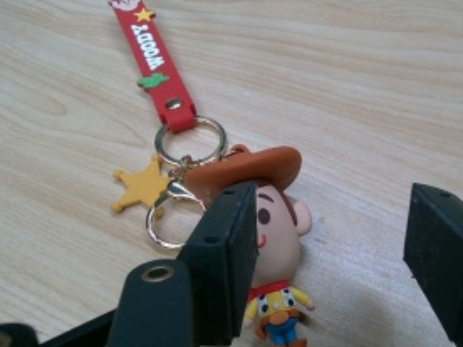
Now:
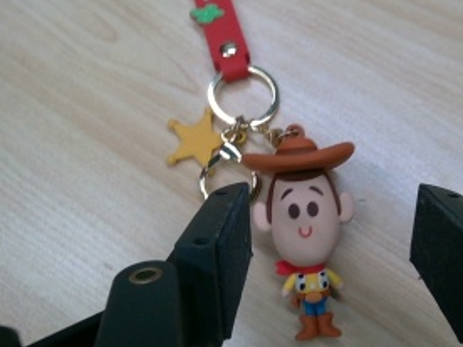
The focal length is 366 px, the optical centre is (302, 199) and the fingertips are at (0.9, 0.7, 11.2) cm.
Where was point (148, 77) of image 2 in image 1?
[95, 139]
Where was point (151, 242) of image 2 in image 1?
[91, 295]
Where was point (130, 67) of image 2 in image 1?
[77, 133]
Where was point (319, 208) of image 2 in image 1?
[271, 215]
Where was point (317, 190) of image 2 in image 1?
[267, 197]
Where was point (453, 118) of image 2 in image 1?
[398, 135]
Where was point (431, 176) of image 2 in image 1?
[386, 186]
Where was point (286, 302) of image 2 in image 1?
[248, 335]
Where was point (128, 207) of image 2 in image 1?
[66, 261]
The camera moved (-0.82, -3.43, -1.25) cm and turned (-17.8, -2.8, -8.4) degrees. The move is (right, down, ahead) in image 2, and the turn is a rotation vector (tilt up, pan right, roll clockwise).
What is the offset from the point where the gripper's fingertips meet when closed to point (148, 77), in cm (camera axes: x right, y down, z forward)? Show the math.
In image 1: (95, 139)
Lens distortion: small
With the camera's turn undone = (95, 139) rotated by (17.8, 2.8, 8.4) degrees = (116, -17)
Parallax in y = -17 - 77 = -94 px
Pixels from centre = -17 - 199 = -216 px
Depth = (focal length · move down - pixels from centre · move ahead) / parallax = (366 · (-3.43) - (-216) · (-1.25)) / (-94) = (-1255.38 - 270) / (-94) = -1525.38 / (-94) = 16.2 cm
Right of the camera = (x - centre x) · depth / focal length = (148 - 302) · 16.2 / 366 = -6.8 cm
Down from the camera = (y - centre y) · depth / focal length = (77 - 199) · 16.2 / 366 = -5.4 cm
Offset = (right, down, depth) - fingertips = (-6.8, -5.4, 16.2) - (0.9, 0.7, 11.2) = (-7.7, -6.1, 5.0) cm
Is that point where the fingertips would close? no
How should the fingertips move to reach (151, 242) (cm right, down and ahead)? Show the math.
In image 1: (91, 295)
Lens distortion: small
With the camera's turn undone = (91, 295) rotated by (17.8, 2.8, 8.4) degrees = (115, 150)
Parallax in y = 150 - 242 = -92 px
Pixels from centre = 150 - 199 = -49 px
Depth = (focal length · move down - pixels from centre · move ahead) / parallax = (366 · (-3.43) - (-49) · (-1.25)) / (-92) = (-1255.38 - 61.25) / (-92) = -1316.63 / (-92) = 14.3 cm
Right of the camera = (x - centre x) · depth / focal length = (151 - 302) · 14.3 / 366 = -5.9 cm
Down from the camera = (y - centre y) · depth / focal length = (242 - 199) · 14.3 / 366 = 1.7 cm
Offset = (right, down, depth) - fingertips = (-5.9, 1.7, 14.3) - (0.9, 0.7, 11.2) = (-6.8, 1.0, 3.1) cm
Is that point where the fingertips would close? no
